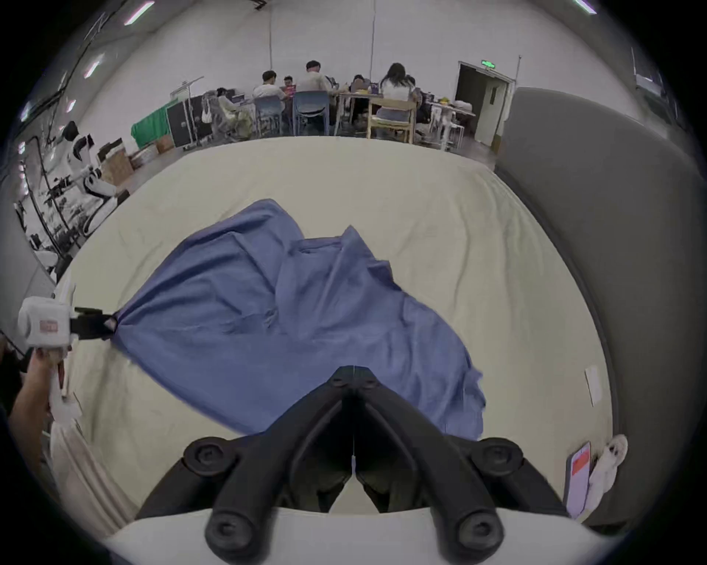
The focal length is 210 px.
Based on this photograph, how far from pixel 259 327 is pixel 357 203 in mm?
348

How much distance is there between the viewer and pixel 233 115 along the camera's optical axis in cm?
238.0

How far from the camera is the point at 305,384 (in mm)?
183

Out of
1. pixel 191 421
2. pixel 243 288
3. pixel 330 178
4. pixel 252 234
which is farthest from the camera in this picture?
pixel 330 178

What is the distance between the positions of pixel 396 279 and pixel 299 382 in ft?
0.706

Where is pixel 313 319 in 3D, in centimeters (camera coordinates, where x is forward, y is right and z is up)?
(26.7, -5.2, -4.8)

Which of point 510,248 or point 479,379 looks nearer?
point 479,379

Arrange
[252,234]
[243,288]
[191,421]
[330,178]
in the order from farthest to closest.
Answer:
[330,178] → [252,234] → [243,288] → [191,421]

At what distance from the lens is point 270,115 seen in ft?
7.833

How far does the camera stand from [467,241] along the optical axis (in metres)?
0.404

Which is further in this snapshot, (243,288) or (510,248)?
(510,248)

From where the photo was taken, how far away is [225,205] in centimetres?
46.5

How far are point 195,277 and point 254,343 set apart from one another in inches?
7.20

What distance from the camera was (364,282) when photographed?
30.7cm

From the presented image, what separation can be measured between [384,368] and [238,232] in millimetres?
360

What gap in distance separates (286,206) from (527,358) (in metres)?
0.566

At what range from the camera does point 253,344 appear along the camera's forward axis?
243mm

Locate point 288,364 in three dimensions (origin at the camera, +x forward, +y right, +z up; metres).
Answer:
(0.194, -0.066, -0.082)

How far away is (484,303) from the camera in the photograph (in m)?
0.305

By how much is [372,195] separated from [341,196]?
0.079m

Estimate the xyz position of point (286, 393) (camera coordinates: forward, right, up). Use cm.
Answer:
(17.6, -6.4, -10.6)

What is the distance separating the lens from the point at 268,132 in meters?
3.102

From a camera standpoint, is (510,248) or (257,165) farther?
(257,165)
